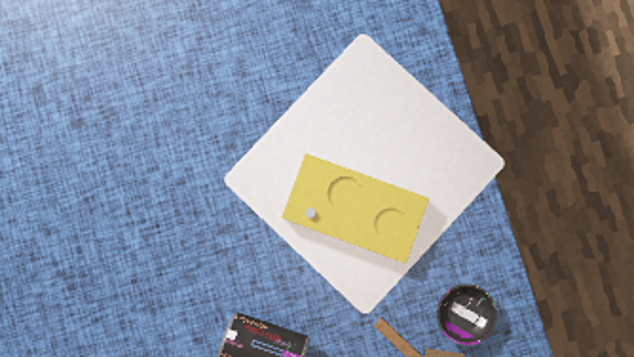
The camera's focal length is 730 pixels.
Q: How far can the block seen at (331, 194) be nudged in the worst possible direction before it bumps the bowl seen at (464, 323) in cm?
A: 6.7
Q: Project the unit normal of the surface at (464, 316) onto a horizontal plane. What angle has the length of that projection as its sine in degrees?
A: 0
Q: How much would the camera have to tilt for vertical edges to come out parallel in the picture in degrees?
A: 85
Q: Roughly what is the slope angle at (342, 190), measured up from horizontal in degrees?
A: 1
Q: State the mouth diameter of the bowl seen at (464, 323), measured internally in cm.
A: 7.6
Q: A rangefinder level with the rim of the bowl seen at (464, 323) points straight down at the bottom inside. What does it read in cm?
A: 1.9
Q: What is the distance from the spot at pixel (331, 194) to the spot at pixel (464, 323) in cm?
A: 25.8
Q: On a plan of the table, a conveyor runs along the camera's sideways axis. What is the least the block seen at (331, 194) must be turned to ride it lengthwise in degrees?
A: 20
